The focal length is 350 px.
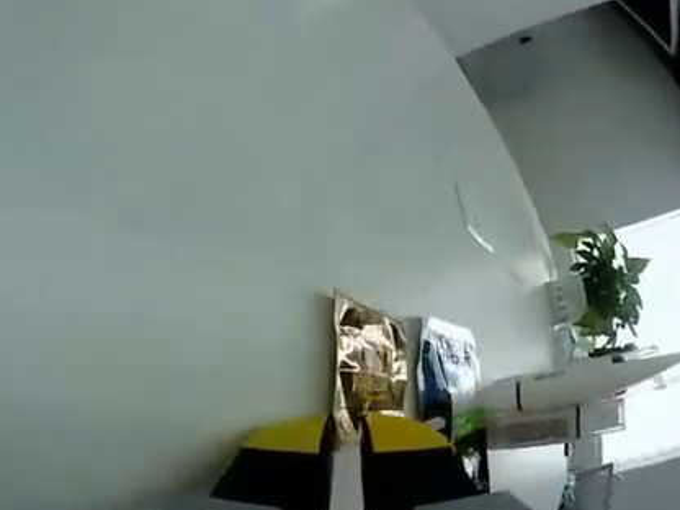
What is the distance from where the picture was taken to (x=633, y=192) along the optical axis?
1.856m

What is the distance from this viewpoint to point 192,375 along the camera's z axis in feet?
0.298

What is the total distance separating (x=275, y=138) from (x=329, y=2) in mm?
203

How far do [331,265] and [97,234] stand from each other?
99 mm

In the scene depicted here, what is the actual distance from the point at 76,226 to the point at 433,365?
0.191 metres

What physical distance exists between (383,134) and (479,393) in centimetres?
21.5

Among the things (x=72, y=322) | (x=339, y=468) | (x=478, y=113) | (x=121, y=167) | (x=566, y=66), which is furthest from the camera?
(x=566, y=66)

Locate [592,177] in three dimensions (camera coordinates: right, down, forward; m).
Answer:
(1.934, -0.598, 2.082)

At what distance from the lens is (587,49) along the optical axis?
7.014 ft

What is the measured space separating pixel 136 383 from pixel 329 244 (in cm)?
10.3

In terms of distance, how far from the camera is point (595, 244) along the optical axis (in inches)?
35.25

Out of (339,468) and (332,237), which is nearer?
(339,468)

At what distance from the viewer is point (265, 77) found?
154mm

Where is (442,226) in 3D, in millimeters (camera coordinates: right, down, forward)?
(87, -24, 284)

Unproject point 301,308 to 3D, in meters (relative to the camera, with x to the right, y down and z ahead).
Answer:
(-0.015, 0.021, 0.134)

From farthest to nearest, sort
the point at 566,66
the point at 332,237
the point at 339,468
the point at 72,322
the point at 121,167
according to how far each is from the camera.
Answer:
the point at 566,66
the point at 332,237
the point at 339,468
the point at 121,167
the point at 72,322

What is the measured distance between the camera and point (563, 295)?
909 mm

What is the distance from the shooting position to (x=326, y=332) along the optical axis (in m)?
0.140

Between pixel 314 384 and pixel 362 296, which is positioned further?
pixel 362 296

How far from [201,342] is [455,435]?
180 millimetres

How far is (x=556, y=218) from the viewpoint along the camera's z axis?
88.00 inches

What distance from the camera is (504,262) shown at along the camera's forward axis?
1.524 ft

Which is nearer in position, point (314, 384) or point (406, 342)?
point (314, 384)
